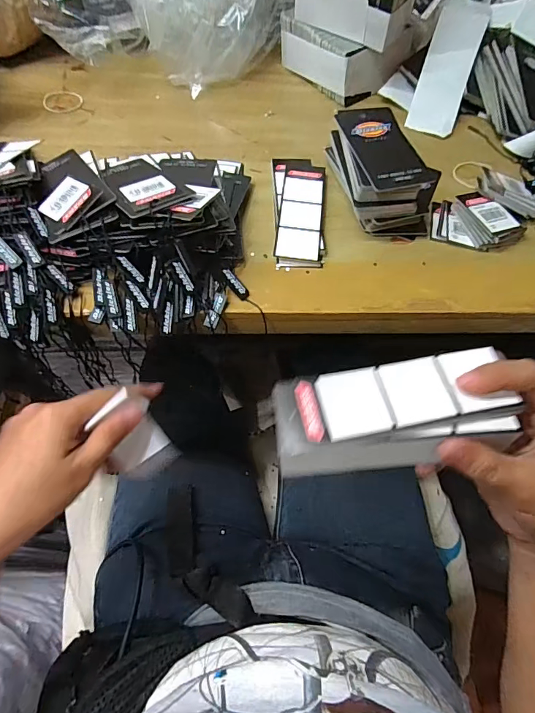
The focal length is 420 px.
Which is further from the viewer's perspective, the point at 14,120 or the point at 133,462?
the point at 14,120

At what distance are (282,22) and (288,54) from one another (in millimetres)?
31

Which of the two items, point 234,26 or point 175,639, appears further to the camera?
point 234,26

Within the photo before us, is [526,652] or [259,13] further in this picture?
[259,13]

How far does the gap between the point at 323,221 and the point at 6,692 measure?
1.815ft

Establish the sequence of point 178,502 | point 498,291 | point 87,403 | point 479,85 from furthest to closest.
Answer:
point 479,85 > point 178,502 > point 498,291 > point 87,403

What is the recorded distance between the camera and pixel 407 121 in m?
0.46

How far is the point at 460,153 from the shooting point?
1.422 feet

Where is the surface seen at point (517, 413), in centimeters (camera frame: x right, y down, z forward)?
(12.6, 2.9, 21.2)

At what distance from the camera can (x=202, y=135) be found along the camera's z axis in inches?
16.89

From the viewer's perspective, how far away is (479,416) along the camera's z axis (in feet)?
0.69

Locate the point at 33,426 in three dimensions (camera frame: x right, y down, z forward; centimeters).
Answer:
(-13.2, 4.0, 23.6)

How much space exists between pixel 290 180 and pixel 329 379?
0.24 m

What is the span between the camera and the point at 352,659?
0.896 feet

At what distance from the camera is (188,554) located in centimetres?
38.1

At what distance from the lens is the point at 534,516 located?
0.22 metres

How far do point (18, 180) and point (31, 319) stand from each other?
0.10 meters

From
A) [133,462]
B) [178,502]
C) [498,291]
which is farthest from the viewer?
[178,502]

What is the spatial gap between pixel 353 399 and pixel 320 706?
177mm

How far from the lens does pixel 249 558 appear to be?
38.7cm

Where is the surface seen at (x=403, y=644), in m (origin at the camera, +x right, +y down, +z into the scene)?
(0.108, 0.229, 0.334)

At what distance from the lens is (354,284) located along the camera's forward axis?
0.34 meters

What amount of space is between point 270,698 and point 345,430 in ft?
0.55
